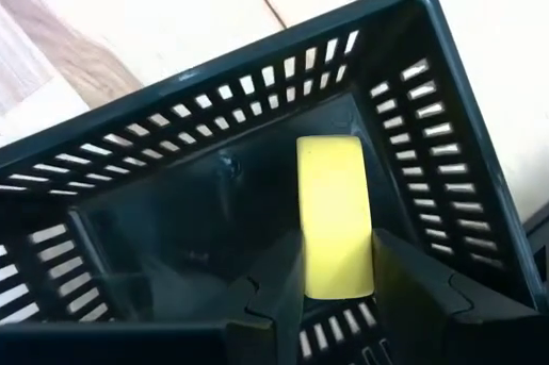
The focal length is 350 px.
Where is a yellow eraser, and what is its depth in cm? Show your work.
Pixel: (332, 179)
Opposite edges: (330, 136), (341, 298)
Apparent span = sqrt((341 - 330)**2 + (298 - 136)**2) = 162 px
True span ~ 5.2 cm
Distance from the camera = focal length * true span / apparent span = 350 * 5.2 / 162 = 11.2 cm
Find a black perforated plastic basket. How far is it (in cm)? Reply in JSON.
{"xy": [145, 191], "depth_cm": 14.3}
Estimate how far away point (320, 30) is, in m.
0.093
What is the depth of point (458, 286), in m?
0.071
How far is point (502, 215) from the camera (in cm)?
10.4
